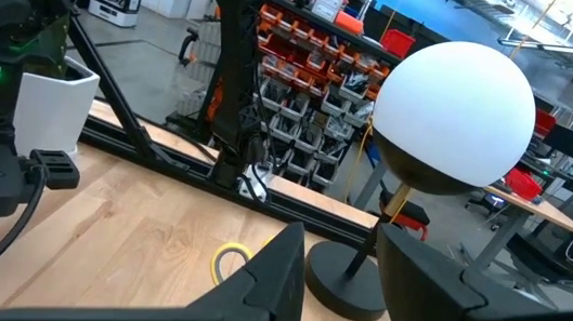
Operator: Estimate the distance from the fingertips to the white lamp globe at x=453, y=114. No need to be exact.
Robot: 34 centimetres
